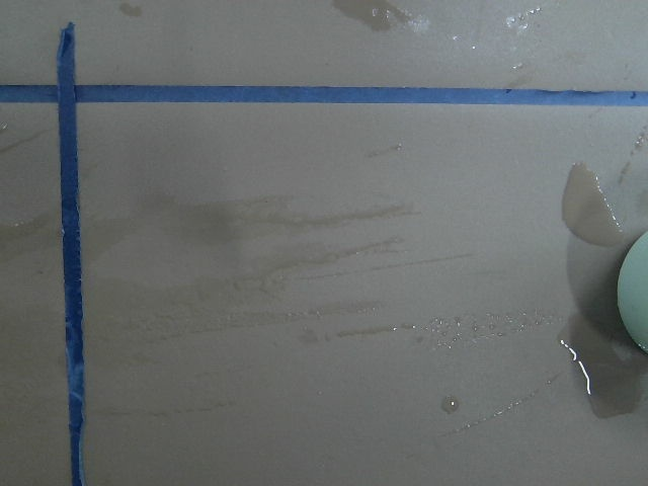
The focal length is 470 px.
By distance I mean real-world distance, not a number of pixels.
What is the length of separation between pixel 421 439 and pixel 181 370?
15.7 cm

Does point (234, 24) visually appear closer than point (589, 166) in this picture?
Yes

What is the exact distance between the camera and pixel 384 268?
0.296 m

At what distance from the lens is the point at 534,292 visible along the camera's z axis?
0.308 m

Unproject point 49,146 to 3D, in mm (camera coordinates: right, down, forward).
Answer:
(-159, -57, 271)

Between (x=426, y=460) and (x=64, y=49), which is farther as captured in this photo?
(x=426, y=460)

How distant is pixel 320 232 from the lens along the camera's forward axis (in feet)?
0.954

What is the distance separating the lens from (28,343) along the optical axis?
0.272 metres

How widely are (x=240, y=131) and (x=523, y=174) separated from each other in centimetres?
18.2

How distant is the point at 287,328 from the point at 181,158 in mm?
120

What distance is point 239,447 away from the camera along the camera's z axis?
0.288 m

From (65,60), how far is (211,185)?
0.109 metres

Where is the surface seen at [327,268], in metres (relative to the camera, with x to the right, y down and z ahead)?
(0.002, 0.014, 0.292)

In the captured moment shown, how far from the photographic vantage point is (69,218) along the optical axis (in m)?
0.273

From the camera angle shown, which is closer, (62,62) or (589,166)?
(62,62)

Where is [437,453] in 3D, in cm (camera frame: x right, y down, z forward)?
(7.3, 13.4, 30.4)

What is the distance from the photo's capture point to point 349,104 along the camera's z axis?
0.291 meters

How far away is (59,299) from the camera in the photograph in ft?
0.898

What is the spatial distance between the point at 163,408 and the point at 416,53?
26.7cm

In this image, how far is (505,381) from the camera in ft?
1.009

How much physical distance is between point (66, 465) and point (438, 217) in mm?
270
